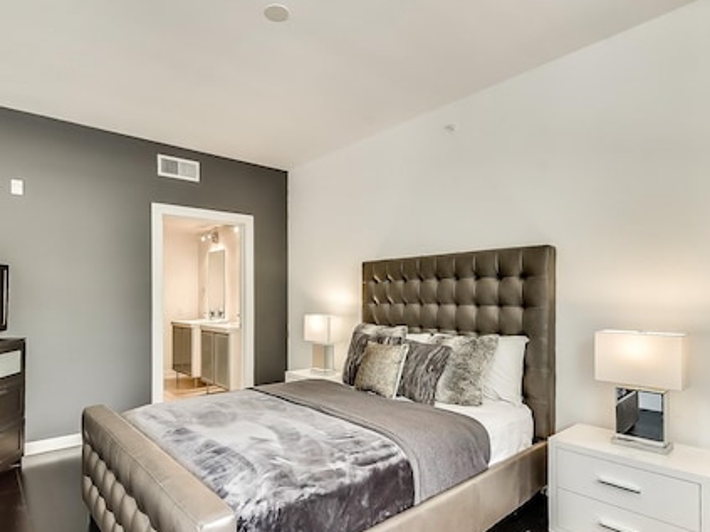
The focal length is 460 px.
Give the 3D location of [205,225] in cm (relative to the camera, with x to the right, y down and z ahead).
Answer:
(-226, -59, 680)

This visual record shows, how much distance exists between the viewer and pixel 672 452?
2256mm

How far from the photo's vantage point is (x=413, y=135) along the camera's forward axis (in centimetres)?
384

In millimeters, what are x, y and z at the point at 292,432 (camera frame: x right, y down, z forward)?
(-295, 783, 2082)

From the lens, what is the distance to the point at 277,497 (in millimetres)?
1510

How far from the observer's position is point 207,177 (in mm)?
4575

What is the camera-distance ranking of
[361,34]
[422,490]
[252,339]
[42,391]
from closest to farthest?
[422,490], [361,34], [42,391], [252,339]

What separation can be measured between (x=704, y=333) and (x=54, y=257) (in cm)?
444

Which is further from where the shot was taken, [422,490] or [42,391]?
[42,391]

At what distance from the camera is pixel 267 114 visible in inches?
144

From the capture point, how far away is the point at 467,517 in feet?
7.05

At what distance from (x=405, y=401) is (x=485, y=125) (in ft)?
6.60

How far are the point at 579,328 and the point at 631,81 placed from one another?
1417 millimetres

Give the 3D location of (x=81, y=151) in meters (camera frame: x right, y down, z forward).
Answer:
(-2.33, -0.96, 3.84)

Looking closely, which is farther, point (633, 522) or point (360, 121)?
point (360, 121)

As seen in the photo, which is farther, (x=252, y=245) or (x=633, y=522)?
(x=252, y=245)

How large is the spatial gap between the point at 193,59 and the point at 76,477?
114 inches

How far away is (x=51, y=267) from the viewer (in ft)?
11.9

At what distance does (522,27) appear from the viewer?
2601 mm

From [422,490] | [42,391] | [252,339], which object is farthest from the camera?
[252,339]

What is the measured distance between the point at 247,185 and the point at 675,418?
4104mm

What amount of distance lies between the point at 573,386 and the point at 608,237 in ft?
3.01

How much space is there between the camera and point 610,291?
269cm
